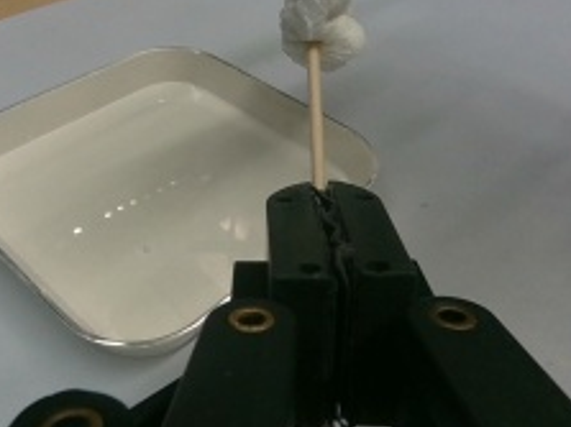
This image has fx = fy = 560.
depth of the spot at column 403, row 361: 7.6 centimetres.
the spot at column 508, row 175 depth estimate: 27.4 centimetres.
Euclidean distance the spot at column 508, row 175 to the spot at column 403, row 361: 22.2 centimetres.
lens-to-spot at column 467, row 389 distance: 6.0 centimetres.
